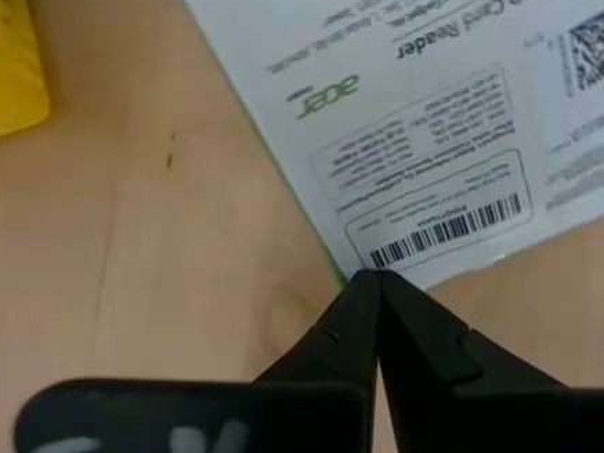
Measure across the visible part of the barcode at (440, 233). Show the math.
Physical size ≈ 3.9 cm
Opposite edges: (372, 260), (520, 203)
Size in the image = √((520 − 372)² + (260 − 203)²) = 159 px
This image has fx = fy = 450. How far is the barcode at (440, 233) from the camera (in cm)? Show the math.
Depth = focal length × physical size / size in the image = 450 × 3.9 / 159 = 11.0 cm
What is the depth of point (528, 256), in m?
0.119
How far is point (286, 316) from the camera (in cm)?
12.9
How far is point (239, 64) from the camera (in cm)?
11.6
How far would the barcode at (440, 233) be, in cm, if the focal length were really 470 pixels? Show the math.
Depth = focal length × physical size / size in the image = 470 × 3.9 / 159 = 11.5 cm
